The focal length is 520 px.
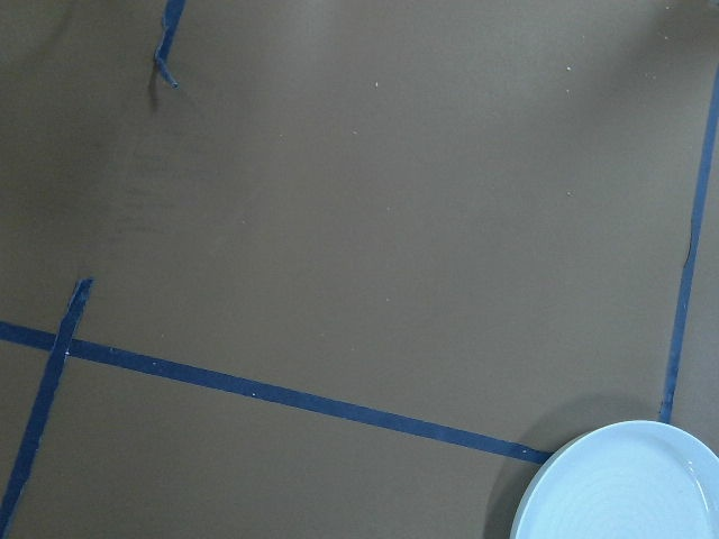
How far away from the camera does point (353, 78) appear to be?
1.129ft

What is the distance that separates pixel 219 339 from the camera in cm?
31.3

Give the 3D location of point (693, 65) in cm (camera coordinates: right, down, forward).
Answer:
(26.1, -16.2, 40.6)

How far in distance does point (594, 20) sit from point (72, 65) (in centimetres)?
36.1

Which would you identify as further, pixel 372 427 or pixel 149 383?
pixel 372 427

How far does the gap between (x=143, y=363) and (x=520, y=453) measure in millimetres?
247

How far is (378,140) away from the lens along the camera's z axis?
1.130ft

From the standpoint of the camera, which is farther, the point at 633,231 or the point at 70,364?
the point at 633,231

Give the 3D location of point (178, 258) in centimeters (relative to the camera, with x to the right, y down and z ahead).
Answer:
(-10.8, -0.8, 31.1)

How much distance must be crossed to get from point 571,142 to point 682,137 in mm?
98

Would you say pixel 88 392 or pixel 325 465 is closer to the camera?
pixel 88 392

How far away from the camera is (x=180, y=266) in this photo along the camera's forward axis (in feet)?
1.02

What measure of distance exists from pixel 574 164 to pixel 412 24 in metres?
0.15

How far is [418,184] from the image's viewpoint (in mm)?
348

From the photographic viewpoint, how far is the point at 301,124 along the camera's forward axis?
334mm

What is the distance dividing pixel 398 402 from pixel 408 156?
0.16 meters

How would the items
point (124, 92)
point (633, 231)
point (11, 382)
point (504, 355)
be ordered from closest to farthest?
point (11, 382)
point (124, 92)
point (504, 355)
point (633, 231)

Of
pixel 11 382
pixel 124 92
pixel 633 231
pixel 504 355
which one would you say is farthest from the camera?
pixel 633 231

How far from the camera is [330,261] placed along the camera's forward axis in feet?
1.09

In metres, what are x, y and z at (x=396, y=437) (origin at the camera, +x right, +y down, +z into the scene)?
(0.023, 0.105, 0.332)

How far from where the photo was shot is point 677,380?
15.00 inches

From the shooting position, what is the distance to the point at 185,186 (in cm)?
31.5

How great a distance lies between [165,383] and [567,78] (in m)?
0.34
